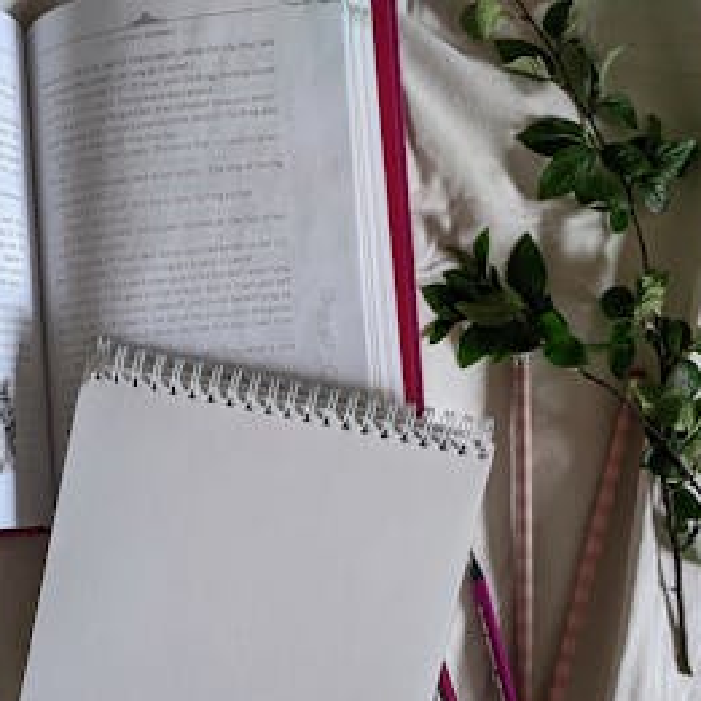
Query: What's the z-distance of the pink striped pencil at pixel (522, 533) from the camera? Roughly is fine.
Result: Around 0.73 m.
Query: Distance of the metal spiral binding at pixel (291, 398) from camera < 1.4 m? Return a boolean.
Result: True
